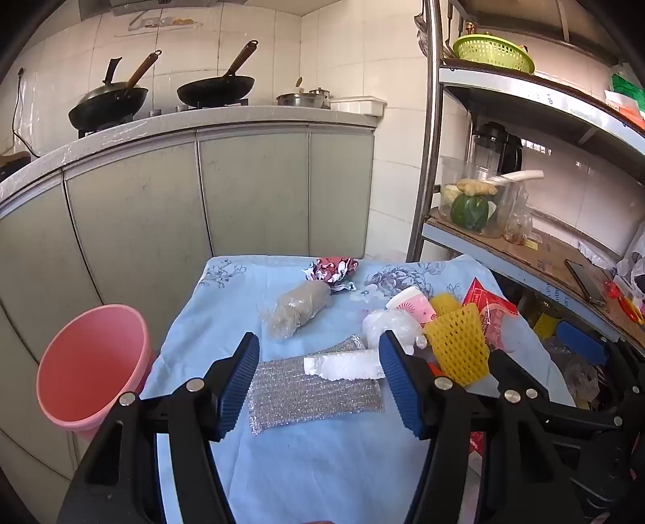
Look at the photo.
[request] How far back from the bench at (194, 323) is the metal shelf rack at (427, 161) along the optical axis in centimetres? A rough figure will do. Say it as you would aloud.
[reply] twenty-one centimetres
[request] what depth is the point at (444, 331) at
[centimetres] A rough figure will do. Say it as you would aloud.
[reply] twenty-two centimetres
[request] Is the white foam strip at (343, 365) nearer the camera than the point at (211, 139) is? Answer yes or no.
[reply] yes
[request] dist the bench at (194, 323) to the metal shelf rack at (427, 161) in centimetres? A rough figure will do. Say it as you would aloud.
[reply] fifty-seven centimetres
